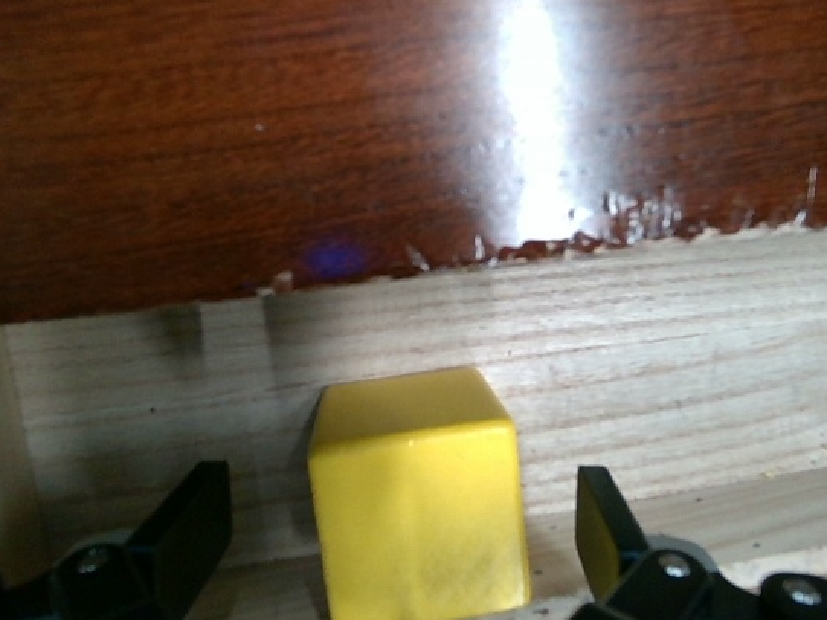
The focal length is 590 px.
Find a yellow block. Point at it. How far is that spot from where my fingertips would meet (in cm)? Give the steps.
Where the fingertips would meet: at (409, 480), depth: about 16.4 cm
Yellow block: at (411, 454), depth: about 13.8 cm
Ahead = object depth - fingertip depth = 13.8 - 16.4 = -2.6 cm
Right of the fingertips: about 0.2 cm
Down from the fingertips: about -1.6 cm
Total distance = sqrt(ahead^2 + right^2 + down^2) = sqrt((-2.6)^2 + 0.2^2 + (-1.6)^2) = 3.1 cm
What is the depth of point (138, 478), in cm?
17.8
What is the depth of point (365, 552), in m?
0.138
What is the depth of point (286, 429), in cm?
18.2
